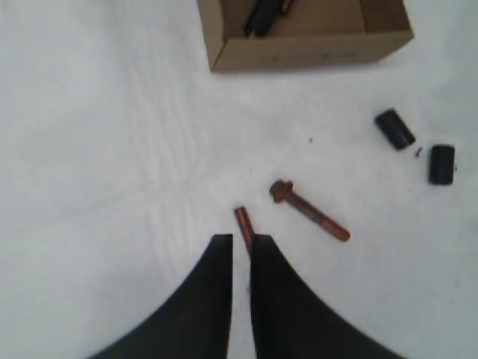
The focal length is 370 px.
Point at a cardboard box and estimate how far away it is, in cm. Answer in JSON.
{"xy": [336, 24], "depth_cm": 34.5}
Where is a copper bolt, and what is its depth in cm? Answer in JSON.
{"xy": [281, 190], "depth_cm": 28.2}
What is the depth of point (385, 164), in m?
0.33
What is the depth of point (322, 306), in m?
0.08
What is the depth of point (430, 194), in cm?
33.9
